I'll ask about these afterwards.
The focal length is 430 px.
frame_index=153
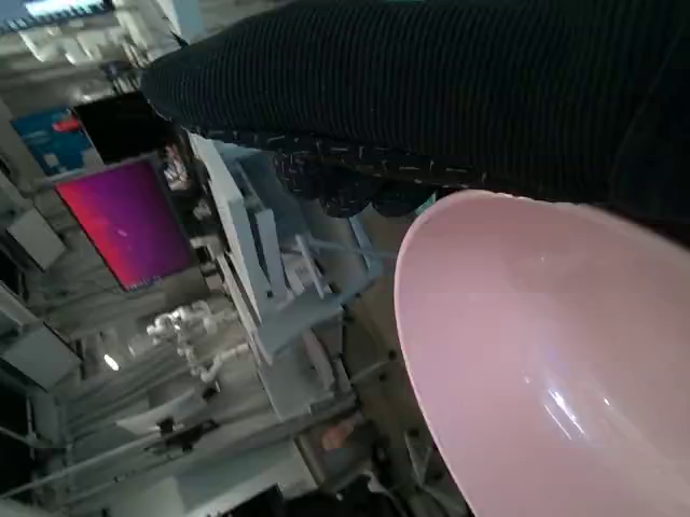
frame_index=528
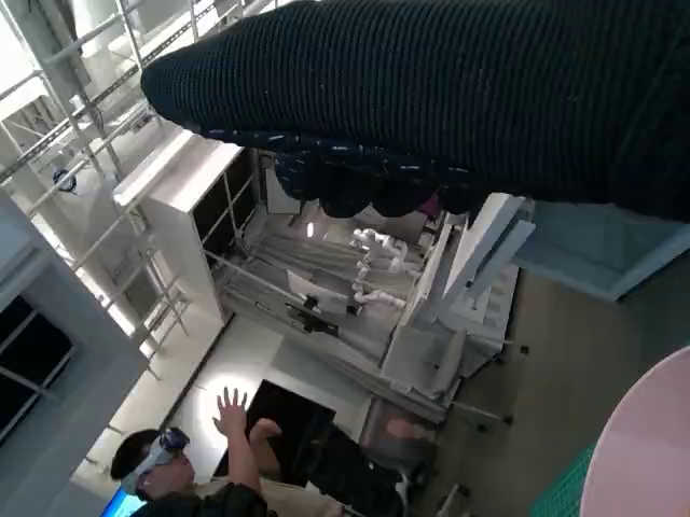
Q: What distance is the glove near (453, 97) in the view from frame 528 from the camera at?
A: 67mm
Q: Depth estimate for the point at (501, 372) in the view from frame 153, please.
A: 199mm
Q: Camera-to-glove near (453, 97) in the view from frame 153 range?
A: 56mm
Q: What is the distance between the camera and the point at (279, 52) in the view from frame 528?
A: 76mm
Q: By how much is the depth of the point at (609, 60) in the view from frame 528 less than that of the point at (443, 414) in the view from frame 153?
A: 152mm
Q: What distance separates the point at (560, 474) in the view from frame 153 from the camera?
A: 184mm
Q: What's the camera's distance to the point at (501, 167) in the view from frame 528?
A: 69mm
